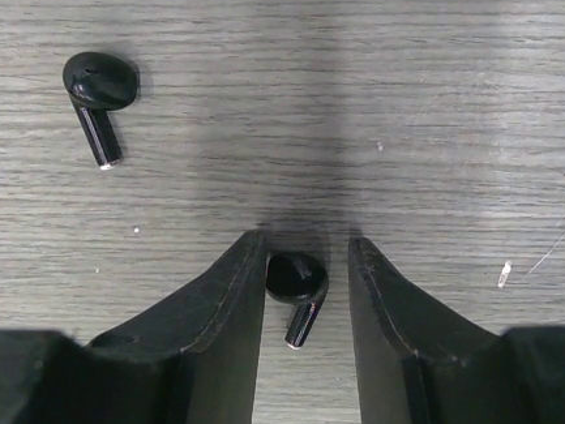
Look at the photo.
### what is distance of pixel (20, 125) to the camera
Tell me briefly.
Close to 15.0 centimeters.

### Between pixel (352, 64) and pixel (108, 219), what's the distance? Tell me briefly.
Roughly 8.5 centimeters.

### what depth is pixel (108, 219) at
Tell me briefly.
That's 15.6 centimeters.

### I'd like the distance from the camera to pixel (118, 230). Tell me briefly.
The depth is 15.6 centimeters.

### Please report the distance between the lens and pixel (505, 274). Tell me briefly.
Roughly 15.0 centimeters.

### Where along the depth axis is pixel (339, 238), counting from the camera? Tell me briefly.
Looks like 15.1 centimeters.

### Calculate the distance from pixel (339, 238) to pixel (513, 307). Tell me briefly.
The distance is about 5.7 centimeters.

